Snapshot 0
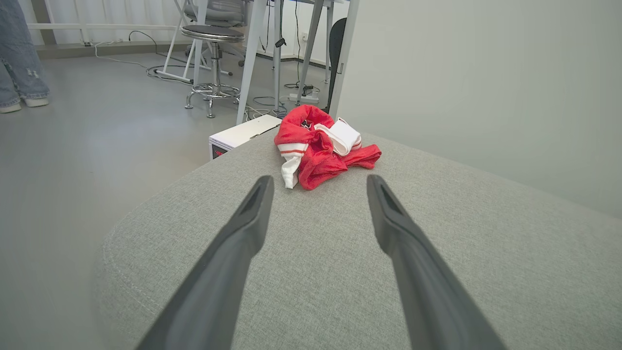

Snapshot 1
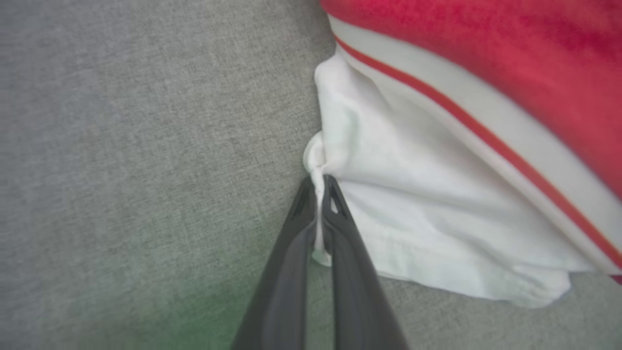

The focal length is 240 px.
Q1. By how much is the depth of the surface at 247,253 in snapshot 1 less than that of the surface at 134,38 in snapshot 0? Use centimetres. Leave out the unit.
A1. 224.3

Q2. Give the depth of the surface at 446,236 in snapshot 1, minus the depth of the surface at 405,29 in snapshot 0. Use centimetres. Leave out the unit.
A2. -54.7

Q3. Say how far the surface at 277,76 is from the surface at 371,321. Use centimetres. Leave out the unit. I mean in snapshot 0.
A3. 149.8

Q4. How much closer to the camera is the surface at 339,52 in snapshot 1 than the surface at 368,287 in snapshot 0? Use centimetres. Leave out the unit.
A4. 12.9

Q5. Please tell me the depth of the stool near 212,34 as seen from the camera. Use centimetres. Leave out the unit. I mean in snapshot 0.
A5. 115.9

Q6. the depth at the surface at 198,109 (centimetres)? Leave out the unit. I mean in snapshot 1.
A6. 9.5

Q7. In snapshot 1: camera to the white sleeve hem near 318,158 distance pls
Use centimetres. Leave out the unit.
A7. 9.7

